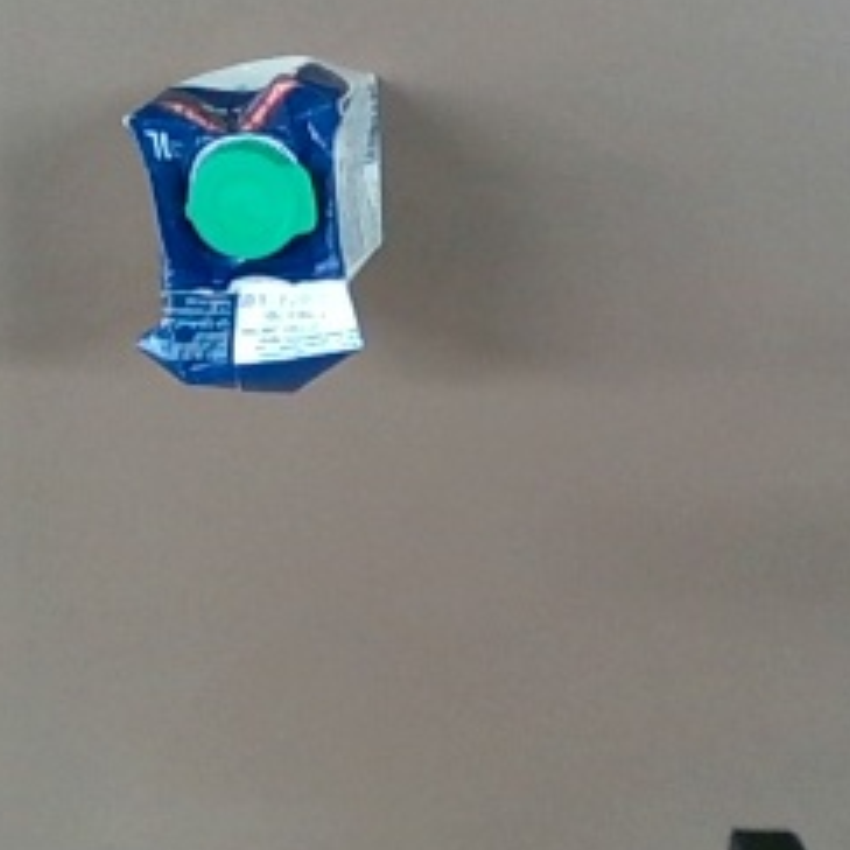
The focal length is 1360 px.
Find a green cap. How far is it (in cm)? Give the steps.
Pixel: (250, 204)
Opposite edges: (215, 140), (278, 245)
Apparent size = √((278 - 215)² + (245 - 140)²) = 122 px
True size ≈ 3.2 cm
Distance = focal length · true size / apparent size = 1360 · 3.2 / 122 = 35.7 cm
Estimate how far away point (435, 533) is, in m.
0.597
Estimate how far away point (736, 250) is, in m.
0.567
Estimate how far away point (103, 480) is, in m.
0.588
